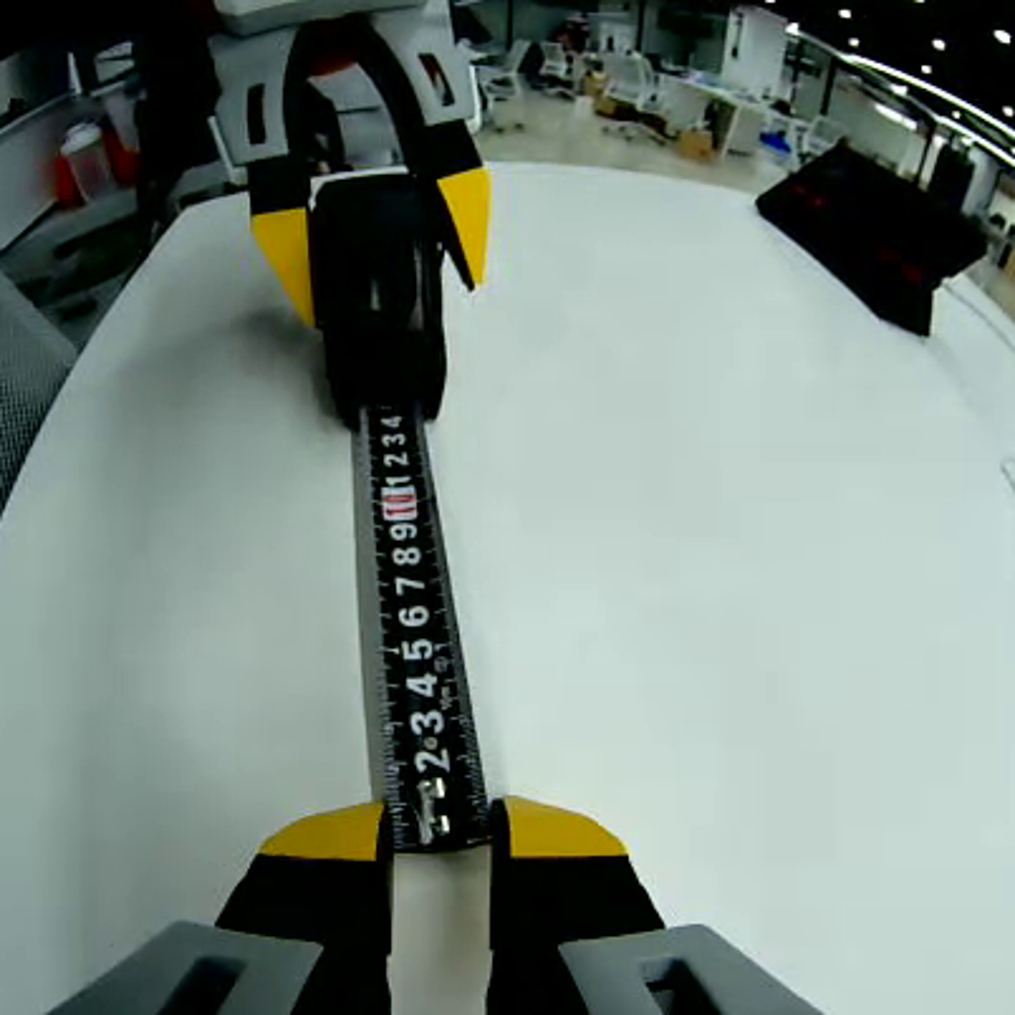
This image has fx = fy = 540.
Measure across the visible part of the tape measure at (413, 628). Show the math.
Real span ≈ 2.3 cm
Edge pixels: (373, 635), (456, 621)
Span in pixels = √((456 - 373)² + (635 - 621)²) = 84 px
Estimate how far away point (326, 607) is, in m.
0.164
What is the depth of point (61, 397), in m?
0.240
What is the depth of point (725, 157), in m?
2.637
